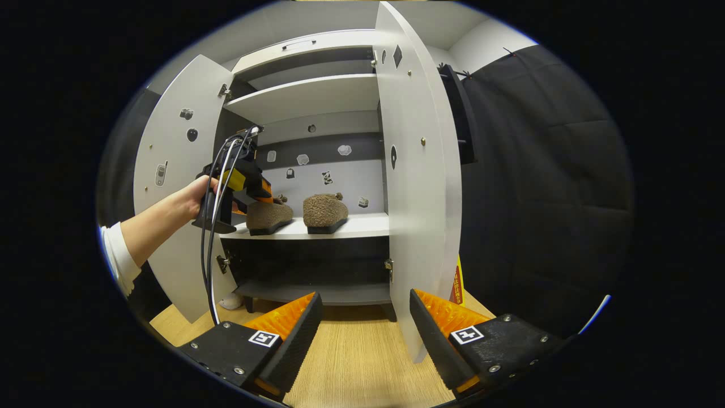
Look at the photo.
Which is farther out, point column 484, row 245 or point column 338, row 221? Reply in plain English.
It would be point column 484, row 245.
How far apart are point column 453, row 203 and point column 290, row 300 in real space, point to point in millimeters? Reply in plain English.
It comes to 460mm.
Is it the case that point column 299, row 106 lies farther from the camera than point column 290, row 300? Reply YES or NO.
YES
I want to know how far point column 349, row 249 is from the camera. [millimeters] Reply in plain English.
I'd say 663mm.
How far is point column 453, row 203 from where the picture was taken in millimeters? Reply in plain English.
Roughly 128mm.
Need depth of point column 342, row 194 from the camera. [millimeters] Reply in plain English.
About 690mm from the camera.
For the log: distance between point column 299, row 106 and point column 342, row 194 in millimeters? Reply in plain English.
Approximately 427mm.
